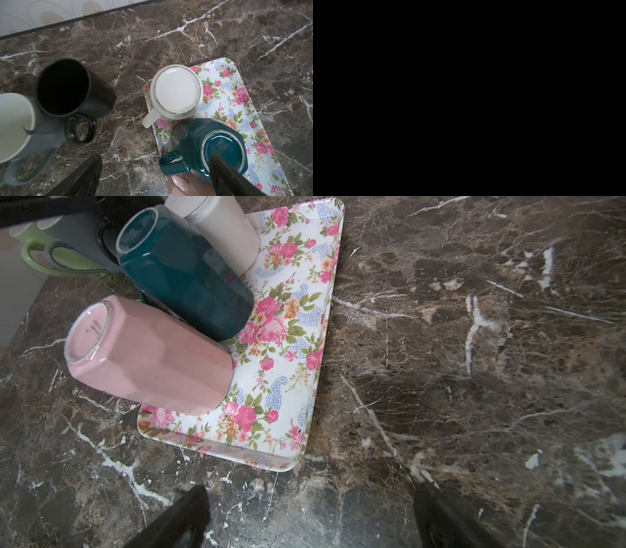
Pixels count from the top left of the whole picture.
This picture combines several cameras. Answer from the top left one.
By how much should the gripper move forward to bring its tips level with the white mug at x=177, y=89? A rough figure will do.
9cm
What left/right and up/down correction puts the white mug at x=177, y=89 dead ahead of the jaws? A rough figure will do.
3cm right, then 2cm up
